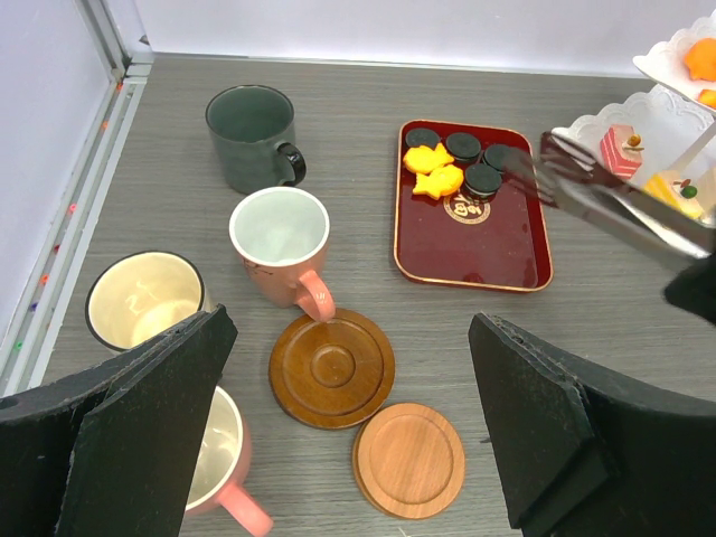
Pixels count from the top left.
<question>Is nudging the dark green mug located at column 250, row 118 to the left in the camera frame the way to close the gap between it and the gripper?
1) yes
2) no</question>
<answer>2)</answer>
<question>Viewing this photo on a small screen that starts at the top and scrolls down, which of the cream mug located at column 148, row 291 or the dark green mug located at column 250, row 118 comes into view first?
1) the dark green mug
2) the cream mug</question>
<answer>1)</answer>
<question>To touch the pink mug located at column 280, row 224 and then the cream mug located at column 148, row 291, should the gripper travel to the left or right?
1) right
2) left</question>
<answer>2)</answer>
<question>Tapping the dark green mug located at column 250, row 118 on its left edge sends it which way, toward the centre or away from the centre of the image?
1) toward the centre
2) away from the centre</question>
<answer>1)</answer>
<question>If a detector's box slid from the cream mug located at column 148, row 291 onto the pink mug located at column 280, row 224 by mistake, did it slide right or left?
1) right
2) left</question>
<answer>1)</answer>
